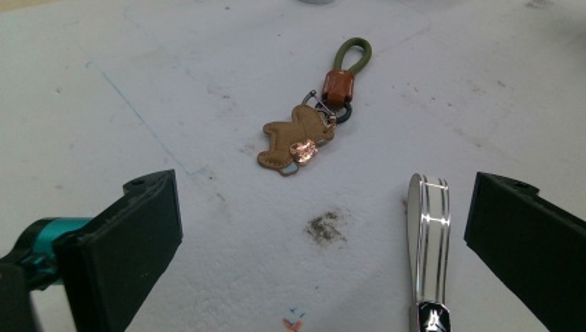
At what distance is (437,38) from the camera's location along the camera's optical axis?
325 mm

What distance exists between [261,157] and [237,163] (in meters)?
0.017

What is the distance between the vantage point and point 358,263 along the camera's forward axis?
0.161m

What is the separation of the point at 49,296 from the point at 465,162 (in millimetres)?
252

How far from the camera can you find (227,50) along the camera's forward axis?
0.879 ft

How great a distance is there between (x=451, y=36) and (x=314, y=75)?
184 millimetres

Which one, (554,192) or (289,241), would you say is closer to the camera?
(289,241)

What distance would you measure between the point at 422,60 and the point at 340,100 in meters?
0.126

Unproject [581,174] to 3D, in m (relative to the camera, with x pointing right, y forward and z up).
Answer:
(0.213, 0.221, -0.007)

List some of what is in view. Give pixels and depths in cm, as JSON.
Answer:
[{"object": "tan figure charm", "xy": [295, 140], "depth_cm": 20.0}]

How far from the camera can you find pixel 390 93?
0.837 ft

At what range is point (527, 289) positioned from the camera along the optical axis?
75 millimetres

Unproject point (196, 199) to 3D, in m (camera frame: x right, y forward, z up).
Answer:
(-0.056, 0.173, -0.020)

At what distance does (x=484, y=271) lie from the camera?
0.545ft

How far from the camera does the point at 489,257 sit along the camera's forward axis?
87 mm

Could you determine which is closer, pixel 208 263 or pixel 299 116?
pixel 208 263

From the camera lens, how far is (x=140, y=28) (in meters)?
0.276

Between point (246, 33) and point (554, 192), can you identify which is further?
point (246, 33)
